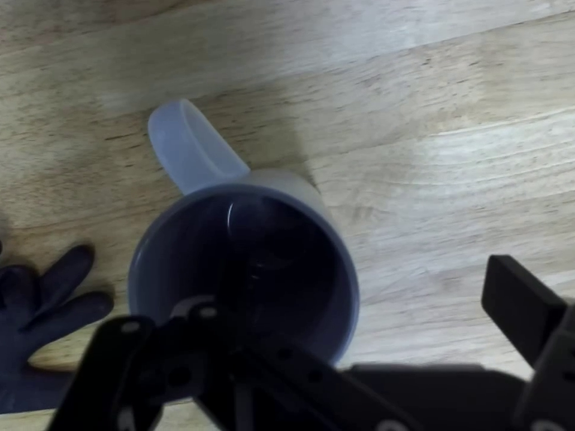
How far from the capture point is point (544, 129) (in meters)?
0.26

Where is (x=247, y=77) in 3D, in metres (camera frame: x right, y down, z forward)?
(-0.024, -0.083, 0.263)

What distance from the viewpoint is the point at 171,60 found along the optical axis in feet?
0.86

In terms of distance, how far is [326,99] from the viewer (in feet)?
0.86

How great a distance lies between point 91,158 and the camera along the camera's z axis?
28.0cm

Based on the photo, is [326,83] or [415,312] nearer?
[326,83]

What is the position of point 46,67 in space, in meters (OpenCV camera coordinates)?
(-0.147, -0.091, 0.269)

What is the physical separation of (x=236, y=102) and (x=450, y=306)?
0.622 ft

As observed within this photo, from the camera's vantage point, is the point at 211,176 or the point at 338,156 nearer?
the point at 211,176

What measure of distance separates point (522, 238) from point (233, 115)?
195 mm

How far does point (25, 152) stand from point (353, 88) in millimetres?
211

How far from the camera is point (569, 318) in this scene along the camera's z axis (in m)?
0.11

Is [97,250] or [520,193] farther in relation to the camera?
[97,250]

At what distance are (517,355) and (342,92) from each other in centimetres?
20.9

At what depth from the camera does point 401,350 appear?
0.30m

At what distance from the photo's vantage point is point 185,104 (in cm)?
18.2

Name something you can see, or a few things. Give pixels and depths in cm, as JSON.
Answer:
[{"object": "handle", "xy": [183, 149], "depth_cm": 17.0}]

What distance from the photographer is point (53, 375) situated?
0.31 metres
